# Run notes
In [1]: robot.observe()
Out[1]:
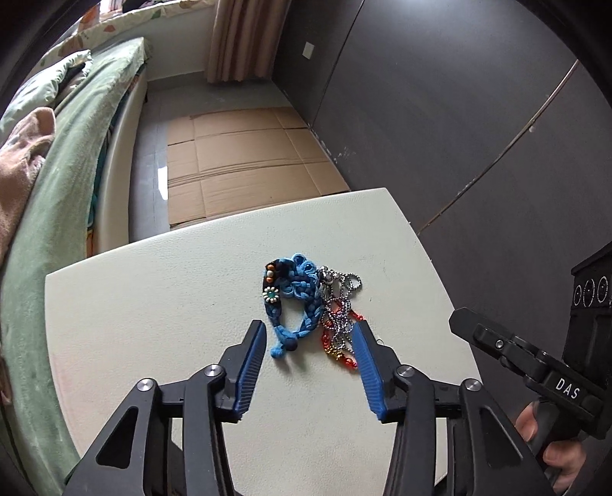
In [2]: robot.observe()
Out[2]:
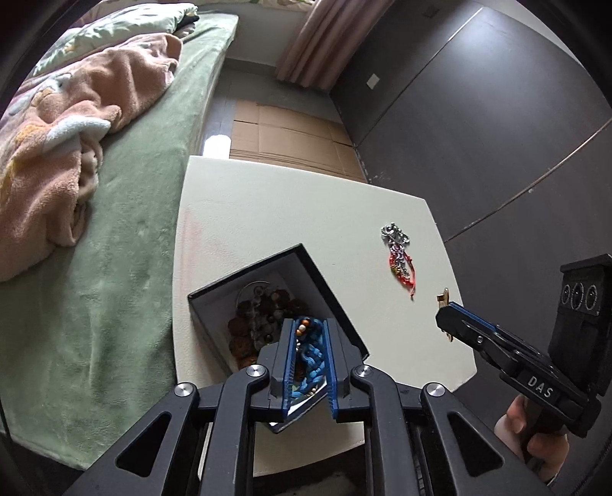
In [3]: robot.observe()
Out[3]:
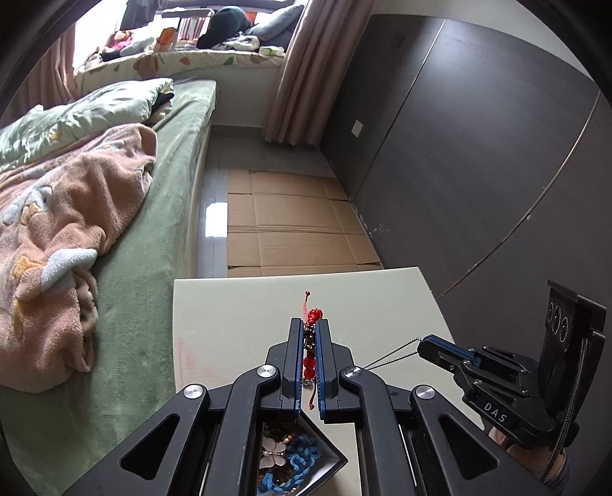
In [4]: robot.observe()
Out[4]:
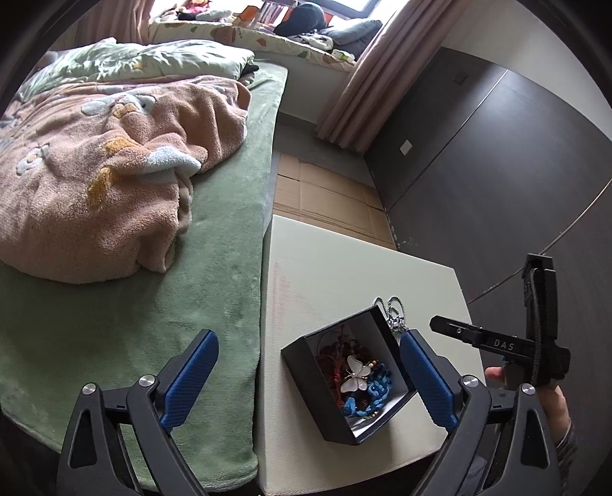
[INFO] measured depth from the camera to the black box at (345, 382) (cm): 21.9
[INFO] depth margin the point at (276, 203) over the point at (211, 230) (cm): 74.6
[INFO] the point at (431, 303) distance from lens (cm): 39.2
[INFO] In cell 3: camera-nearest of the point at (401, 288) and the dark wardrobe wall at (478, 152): point at (401, 288)
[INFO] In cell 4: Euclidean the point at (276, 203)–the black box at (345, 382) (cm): 91.8
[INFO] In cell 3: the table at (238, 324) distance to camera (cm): 28.1
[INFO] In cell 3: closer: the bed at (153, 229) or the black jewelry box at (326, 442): black jewelry box
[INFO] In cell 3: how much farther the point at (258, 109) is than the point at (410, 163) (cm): 48.1
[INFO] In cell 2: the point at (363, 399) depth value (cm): 6.7
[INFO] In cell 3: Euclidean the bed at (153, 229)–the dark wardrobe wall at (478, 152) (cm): 89.5
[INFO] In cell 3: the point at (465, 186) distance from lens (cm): 62.4
